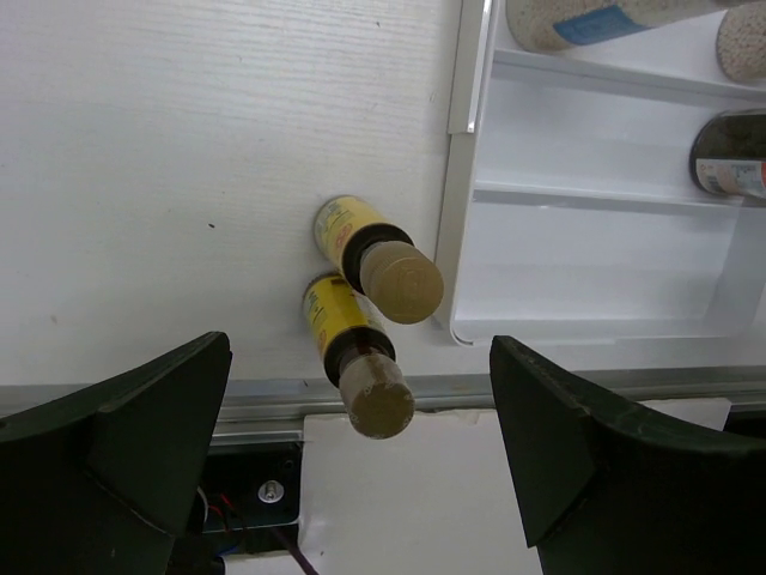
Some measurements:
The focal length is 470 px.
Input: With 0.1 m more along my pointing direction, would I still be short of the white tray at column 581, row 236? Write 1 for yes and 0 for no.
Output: 1
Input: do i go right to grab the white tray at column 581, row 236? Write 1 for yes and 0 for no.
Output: 1
